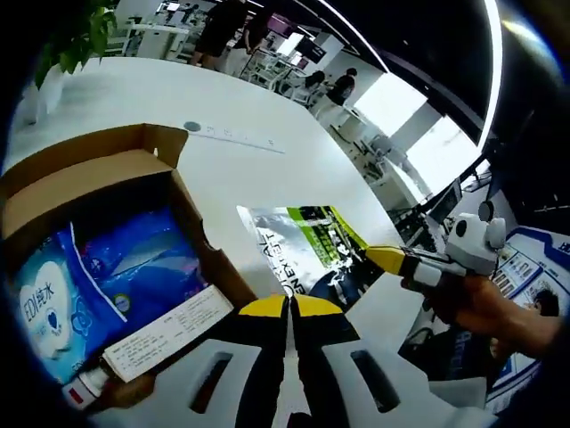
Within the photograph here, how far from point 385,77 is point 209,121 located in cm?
628.5

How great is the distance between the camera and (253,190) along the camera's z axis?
0.33m

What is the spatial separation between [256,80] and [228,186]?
10.709ft

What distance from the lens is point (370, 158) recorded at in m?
4.16

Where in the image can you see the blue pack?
(53, 308)

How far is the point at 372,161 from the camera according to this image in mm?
4102

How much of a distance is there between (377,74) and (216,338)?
21.659 feet

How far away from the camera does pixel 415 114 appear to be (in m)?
3.80

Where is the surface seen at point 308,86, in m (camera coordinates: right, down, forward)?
(0.272, -2.060, 2.582)

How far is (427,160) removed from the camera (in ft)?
12.29

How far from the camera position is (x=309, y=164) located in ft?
1.75

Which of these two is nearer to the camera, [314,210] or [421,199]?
[314,210]

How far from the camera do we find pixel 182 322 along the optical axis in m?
0.10

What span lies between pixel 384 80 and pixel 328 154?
5.85 meters

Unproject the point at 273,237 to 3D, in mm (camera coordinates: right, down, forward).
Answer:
(-14, 19, 147)

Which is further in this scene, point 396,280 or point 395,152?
point 395,152

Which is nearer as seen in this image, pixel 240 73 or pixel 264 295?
pixel 264 295

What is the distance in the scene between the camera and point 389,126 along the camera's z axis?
4345 millimetres
